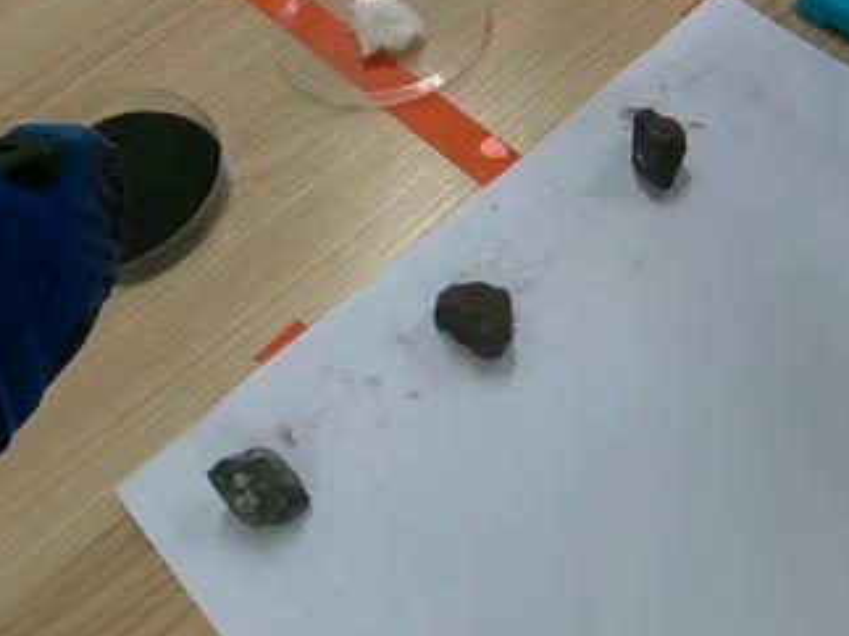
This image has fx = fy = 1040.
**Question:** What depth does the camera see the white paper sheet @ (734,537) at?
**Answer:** around 0.293 meters

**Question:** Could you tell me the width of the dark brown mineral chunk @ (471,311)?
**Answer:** around 0.025 meters

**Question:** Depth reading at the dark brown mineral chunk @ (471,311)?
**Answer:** around 0.329 meters

